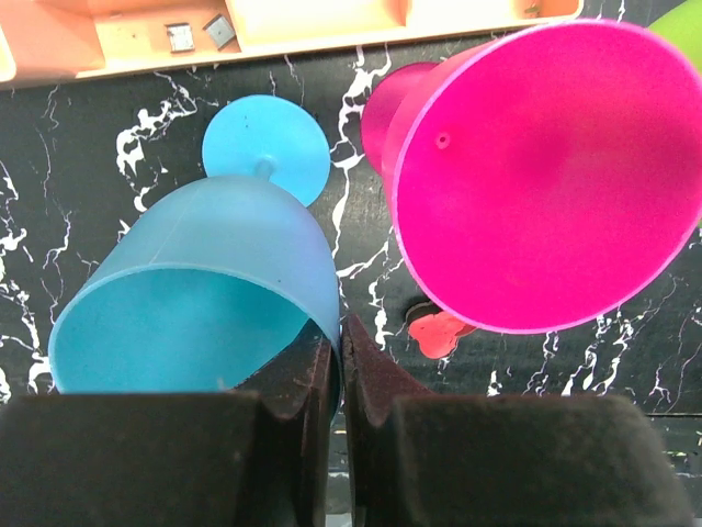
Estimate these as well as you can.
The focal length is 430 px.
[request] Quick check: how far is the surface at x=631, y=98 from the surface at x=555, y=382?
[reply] ~28.4 cm
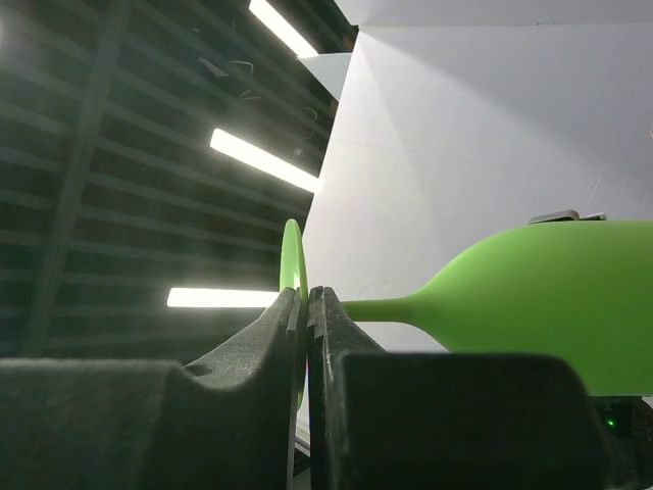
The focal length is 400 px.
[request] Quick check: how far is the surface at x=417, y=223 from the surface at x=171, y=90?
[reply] ~143.5 cm
